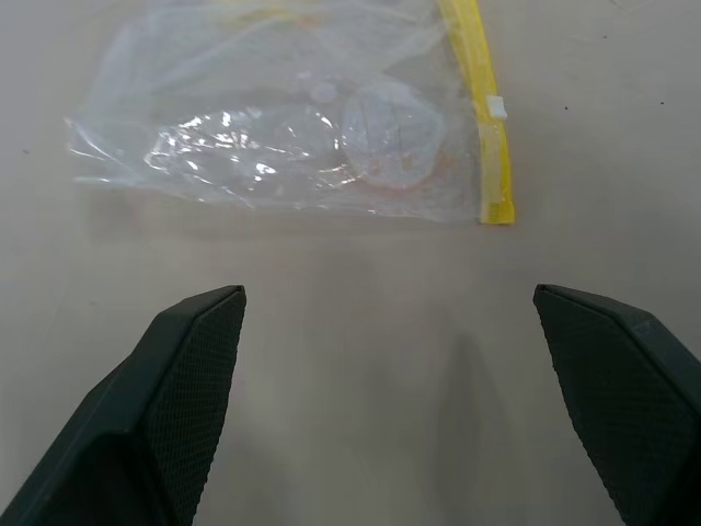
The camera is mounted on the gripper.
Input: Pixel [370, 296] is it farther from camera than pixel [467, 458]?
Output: yep
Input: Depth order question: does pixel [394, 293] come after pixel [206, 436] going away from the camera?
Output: yep
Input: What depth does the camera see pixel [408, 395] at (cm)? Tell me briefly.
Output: Approximately 12.9 cm.
